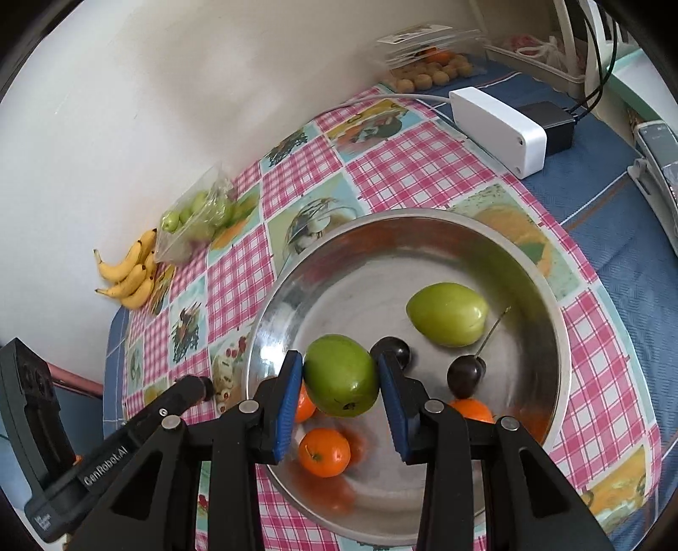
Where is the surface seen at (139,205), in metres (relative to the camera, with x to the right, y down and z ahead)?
(-0.434, -0.188, 0.423)

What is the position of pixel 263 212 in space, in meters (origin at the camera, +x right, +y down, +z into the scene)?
(-0.100, -0.107, 0.330)

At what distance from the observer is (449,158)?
0.218m

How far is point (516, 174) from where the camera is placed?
0.175 m

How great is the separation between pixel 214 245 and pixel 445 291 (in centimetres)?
35.6

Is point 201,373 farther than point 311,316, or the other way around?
point 201,373

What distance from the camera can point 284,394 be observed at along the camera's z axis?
0.085 meters

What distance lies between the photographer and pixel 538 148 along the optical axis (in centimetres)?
13.9

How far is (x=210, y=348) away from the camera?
0.291 metres

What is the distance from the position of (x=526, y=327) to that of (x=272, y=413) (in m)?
0.150

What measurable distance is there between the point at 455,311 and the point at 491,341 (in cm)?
4.1

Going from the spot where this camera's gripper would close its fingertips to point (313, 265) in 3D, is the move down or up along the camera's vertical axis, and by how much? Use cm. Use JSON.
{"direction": "up", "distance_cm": 5.8}

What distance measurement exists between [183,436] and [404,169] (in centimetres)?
27.3

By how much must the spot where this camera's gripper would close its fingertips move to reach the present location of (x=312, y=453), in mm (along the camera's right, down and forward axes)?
(-18, 73, 22)

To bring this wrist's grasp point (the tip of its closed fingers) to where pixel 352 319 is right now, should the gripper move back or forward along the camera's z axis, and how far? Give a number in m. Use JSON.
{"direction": "forward", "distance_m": 0.081}

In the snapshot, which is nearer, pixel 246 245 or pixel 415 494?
pixel 415 494

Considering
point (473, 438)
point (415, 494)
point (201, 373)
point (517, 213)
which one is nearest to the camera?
point (473, 438)

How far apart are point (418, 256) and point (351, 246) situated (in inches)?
2.17

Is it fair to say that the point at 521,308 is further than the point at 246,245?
No

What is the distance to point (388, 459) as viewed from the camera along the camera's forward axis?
0.499 feet

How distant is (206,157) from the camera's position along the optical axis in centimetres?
40.2

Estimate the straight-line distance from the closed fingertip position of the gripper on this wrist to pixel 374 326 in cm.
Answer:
7.5

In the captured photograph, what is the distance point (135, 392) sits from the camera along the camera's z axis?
38.7 cm

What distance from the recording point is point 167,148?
0.361m

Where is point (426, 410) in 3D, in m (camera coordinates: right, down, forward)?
(0.028, 0.038, 0.073)

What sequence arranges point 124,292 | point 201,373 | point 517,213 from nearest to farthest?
point 517,213 < point 201,373 < point 124,292

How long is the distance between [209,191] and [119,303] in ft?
1.842
